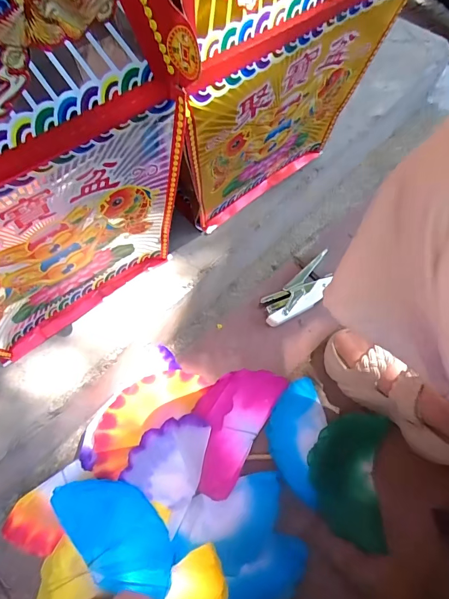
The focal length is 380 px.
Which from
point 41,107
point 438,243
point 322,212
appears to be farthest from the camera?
point 322,212

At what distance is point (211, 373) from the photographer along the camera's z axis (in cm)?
56.6

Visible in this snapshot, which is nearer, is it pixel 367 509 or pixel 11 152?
pixel 11 152

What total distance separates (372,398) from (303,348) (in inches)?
4.73

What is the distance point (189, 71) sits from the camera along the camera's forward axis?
10.53 inches

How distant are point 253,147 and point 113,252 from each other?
210 millimetres

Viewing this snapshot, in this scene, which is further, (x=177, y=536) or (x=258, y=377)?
(x=258, y=377)

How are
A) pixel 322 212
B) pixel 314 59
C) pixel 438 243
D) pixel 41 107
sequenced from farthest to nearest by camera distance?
pixel 322 212, pixel 314 59, pixel 41 107, pixel 438 243

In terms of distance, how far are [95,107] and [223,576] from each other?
510mm

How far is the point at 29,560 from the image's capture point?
1.524ft

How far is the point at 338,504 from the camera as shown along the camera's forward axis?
513mm

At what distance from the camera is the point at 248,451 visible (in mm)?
515

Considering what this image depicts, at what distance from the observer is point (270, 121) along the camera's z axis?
0.426 meters

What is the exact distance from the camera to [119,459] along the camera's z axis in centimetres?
47.7

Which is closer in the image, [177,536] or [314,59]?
[314,59]

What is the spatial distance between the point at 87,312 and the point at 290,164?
369 millimetres

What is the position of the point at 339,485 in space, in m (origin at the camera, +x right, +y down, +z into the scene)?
(0.158, 0.255, 0.517)

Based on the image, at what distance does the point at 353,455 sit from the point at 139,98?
19.64 inches

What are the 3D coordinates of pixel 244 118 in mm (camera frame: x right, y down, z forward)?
(20, -182, 380)

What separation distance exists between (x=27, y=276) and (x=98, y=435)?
8.88 inches

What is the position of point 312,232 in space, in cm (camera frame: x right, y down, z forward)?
(16.0, -12.1, 68.2)

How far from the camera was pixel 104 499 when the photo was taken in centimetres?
46.4

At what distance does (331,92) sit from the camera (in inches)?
18.67
